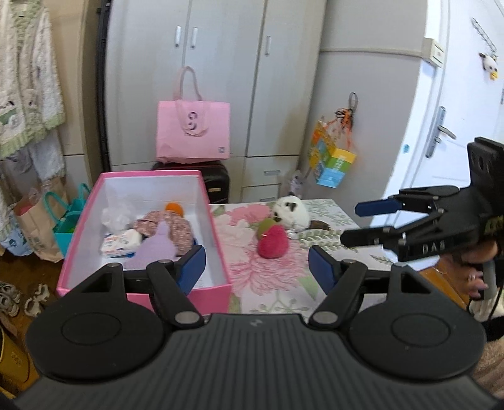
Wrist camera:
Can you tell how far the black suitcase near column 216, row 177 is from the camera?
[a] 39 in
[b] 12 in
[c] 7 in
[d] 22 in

[a] 39 in

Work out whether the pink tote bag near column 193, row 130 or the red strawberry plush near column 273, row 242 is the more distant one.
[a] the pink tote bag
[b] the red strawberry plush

[a] the pink tote bag

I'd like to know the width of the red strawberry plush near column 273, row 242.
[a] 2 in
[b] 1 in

[a] 2 in

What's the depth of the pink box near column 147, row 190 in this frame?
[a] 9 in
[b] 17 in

[b] 17 in

